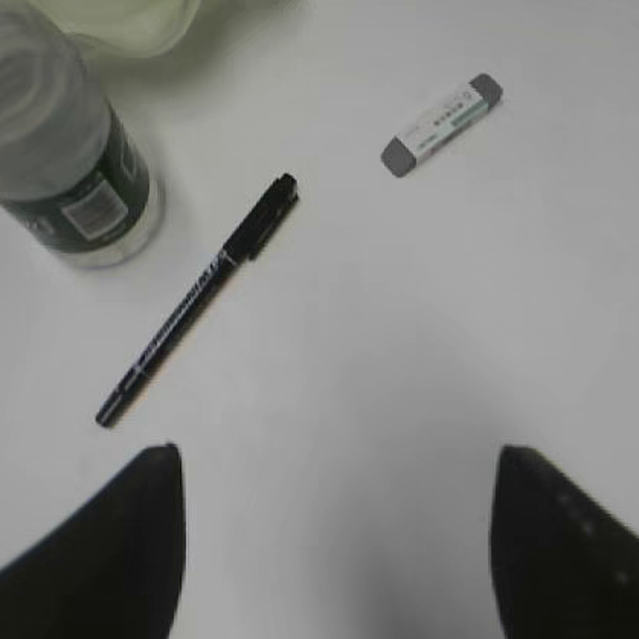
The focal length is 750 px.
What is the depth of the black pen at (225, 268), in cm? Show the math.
Physical size ~ 14.1 cm
Endpoints: (100, 425), (295, 182)
Size in pixels = sqrt((295 - 100)**2 + (425 - 182)**2) = 312 px
Distance from the camera = focal length * physical size / size in pixels = 750 * 14.1 / 312 = 33.9 cm
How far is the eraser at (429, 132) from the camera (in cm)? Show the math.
Physical size ~ 6.7 cm
Endpoints: (386, 166), (496, 82)
Size in pixels = sqrt((496 - 386)**2 + (166 - 82)**2) = 138 px
Distance from the camera = focal length * physical size / size in pixels = 750 * 6.7 / 138 = 36.4 cm
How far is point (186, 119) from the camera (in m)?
0.379
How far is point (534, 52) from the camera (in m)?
0.378
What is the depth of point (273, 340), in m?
0.341
